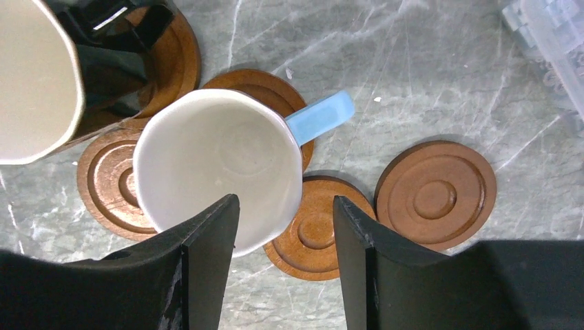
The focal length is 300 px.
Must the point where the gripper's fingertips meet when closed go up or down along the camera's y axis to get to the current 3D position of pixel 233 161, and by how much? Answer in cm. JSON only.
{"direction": "up", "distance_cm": 2.1}

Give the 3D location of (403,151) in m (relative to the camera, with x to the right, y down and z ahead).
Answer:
(0.095, -0.011, 0.267)

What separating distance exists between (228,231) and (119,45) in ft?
0.398

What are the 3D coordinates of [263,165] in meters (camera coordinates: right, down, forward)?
(-0.028, 0.001, 0.251)

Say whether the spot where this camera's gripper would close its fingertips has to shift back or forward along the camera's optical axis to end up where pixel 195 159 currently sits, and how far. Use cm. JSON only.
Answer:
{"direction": "forward", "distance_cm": 4.7}

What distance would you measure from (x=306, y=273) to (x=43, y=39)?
26.3cm

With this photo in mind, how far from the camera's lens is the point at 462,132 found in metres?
0.262

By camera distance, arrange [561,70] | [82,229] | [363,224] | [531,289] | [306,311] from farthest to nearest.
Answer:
[306,311] > [82,229] > [561,70] > [363,224] > [531,289]

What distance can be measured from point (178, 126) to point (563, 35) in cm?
26.4

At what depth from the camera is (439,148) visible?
10.07 inches

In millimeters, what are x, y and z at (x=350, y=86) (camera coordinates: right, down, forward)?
(44, -64, 248)

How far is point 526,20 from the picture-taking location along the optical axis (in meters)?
0.210

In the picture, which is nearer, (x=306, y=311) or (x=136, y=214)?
(x=136, y=214)

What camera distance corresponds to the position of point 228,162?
24.2 centimetres

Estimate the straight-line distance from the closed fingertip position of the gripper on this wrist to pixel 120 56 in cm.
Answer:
11.9

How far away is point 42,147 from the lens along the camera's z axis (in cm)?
13.6

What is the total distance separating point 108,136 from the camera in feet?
0.813

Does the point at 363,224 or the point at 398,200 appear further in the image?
the point at 398,200

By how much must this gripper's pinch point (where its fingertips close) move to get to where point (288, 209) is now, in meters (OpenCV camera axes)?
(0.001, 0.006, 0.015)

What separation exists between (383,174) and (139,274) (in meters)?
0.239

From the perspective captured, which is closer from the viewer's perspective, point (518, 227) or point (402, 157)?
point (402, 157)

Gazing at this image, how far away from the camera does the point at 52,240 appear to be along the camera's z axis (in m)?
0.293

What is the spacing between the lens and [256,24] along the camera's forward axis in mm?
231

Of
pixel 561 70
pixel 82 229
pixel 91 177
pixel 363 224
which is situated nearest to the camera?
pixel 363 224

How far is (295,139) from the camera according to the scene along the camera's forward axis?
14.8 cm

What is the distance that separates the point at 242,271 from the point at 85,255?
0.159 metres

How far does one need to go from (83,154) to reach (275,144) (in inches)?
6.48
